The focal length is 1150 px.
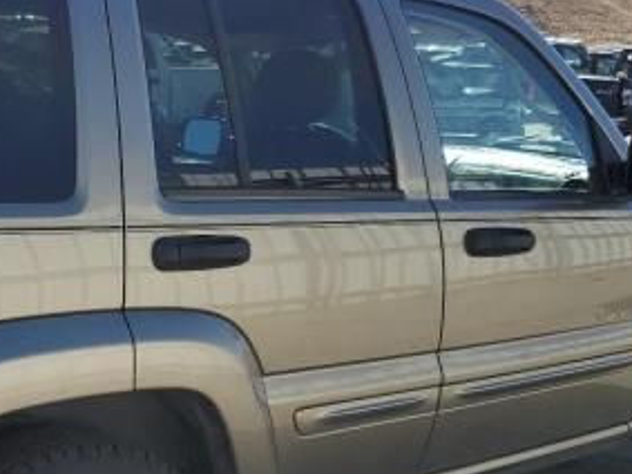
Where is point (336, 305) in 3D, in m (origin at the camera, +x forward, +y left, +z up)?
(2.90, -0.05, -0.17)

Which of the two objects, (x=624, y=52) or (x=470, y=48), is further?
(x=624, y=52)

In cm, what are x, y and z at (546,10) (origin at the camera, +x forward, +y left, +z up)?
(6736, -1274, 1269)

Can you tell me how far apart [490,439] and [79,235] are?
160cm

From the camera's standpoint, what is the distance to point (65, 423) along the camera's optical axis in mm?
2504

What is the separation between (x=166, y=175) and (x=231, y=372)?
0.48m

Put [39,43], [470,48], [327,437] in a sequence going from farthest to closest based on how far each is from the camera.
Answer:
[470,48] > [327,437] > [39,43]

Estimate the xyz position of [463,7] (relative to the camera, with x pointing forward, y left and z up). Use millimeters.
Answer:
(3511, -428, 675)

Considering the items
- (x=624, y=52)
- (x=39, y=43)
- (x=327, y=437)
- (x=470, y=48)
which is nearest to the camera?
(x=39, y=43)

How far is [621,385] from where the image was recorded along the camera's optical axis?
12.7 feet

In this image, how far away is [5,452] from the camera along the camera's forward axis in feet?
7.74

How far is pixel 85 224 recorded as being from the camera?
7.91ft

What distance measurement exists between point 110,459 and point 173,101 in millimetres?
836

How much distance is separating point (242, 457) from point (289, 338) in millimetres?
309

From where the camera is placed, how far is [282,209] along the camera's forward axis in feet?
9.21

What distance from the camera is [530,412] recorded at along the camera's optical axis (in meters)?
3.56

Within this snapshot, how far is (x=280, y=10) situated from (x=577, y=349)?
1434 mm

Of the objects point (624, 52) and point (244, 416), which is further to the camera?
point (624, 52)

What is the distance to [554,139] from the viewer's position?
3732 millimetres

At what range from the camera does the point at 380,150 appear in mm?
3123

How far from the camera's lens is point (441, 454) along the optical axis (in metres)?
3.35

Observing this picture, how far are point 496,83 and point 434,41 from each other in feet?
1.09

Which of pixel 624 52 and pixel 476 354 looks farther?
pixel 624 52
